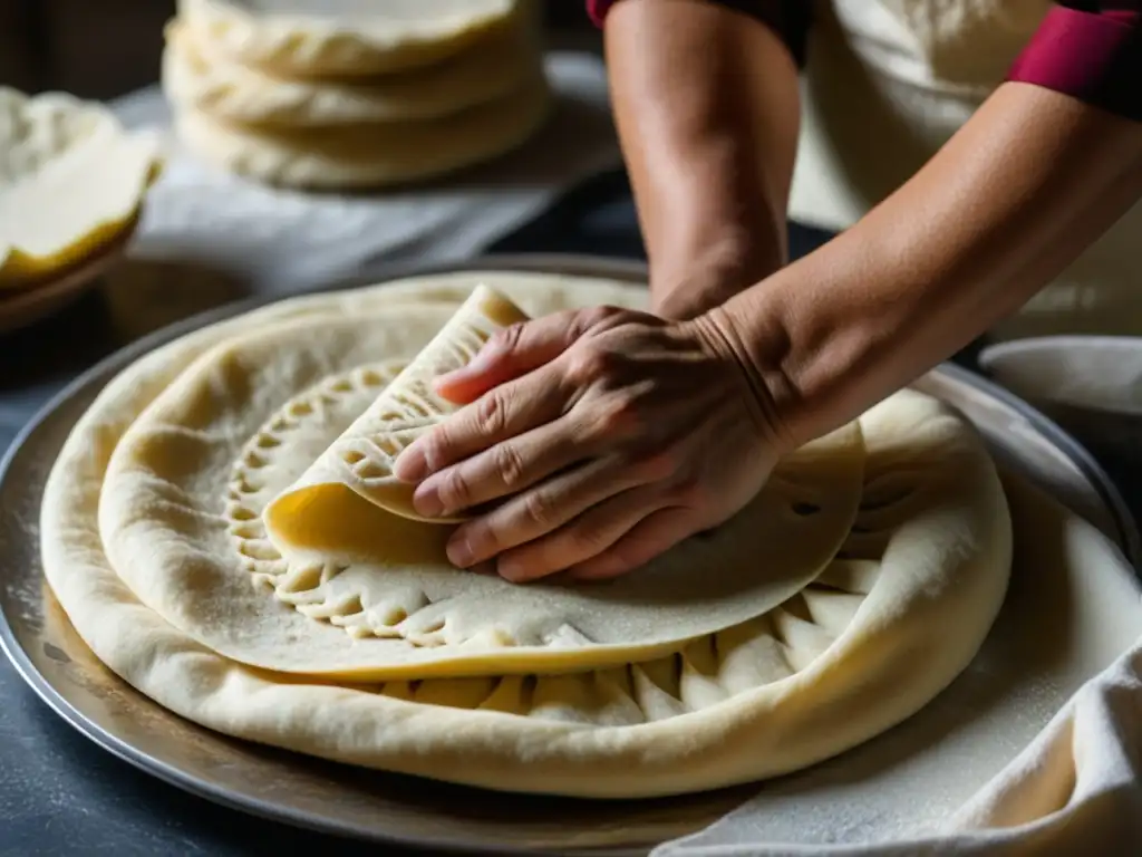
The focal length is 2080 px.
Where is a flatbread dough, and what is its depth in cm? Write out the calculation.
Pixel: (603, 713)
Opposite edges: (61, 604), (987, 624)
Size in the image = sqrt((987 - 61)**2 + (624 - 604)**2) = 926 px
Real size ~ 42.0 cm
Depth = focal length * real size / size in the image = 2080 * 42.0 / 926 = 94.3 cm
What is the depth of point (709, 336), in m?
1.011
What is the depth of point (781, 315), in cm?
100.7
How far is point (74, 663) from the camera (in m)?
0.967
